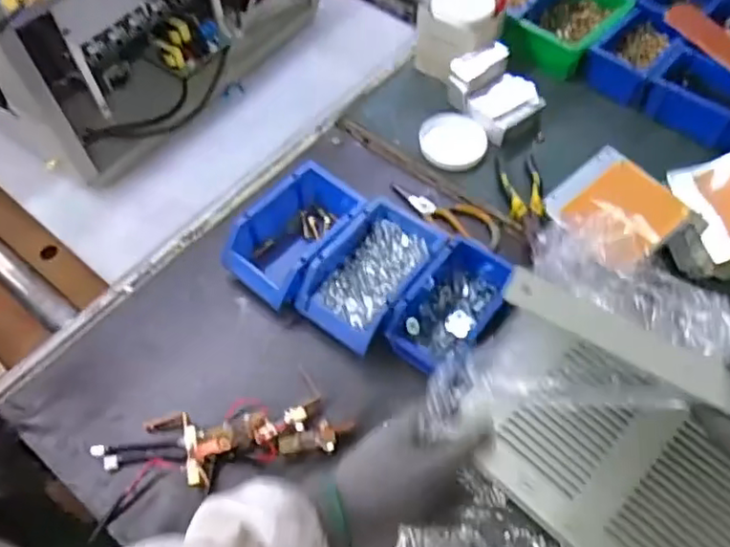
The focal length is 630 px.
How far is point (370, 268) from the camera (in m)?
0.769
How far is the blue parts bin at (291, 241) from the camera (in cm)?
83.8
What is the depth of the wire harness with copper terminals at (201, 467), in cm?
71.7
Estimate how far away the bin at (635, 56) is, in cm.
100.4
